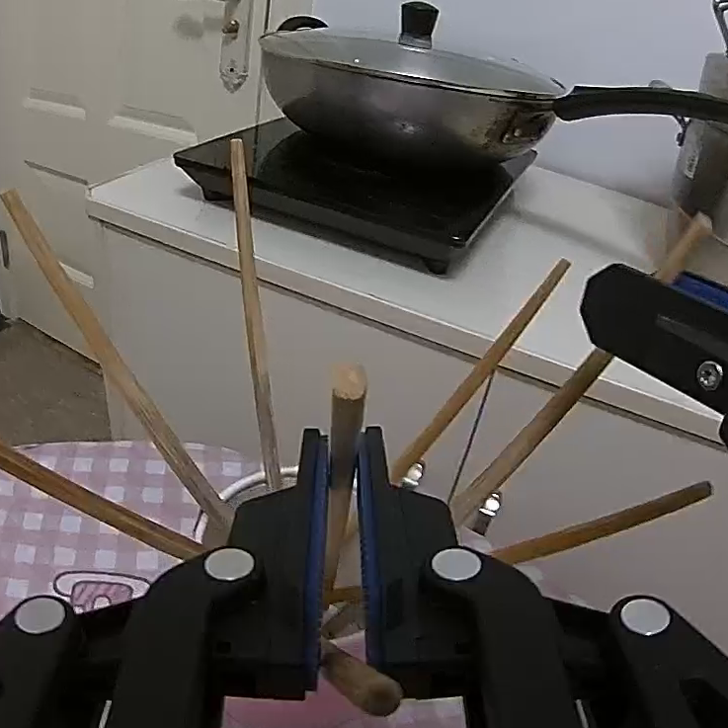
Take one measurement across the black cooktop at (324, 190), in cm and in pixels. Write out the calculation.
True span ~ 27.3 cm
Edges: (187, 173), (492, 212)
Span in pixels = sqrt((492 - 187)**2 + (212 - 173)**2) = 307 px
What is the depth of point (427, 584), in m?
0.08
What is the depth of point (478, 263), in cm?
52.0
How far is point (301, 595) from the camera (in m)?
0.08
